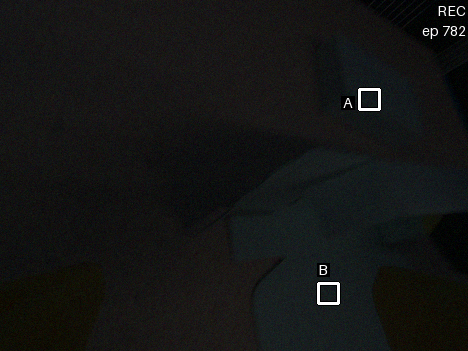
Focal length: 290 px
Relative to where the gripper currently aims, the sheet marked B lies 3.2 inches to the right and 5.3 inches down.
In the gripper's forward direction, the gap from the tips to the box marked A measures 10.9 inches.
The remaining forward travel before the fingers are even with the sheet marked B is 4.3 inches.
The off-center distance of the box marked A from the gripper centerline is 6.1 inches to the right.
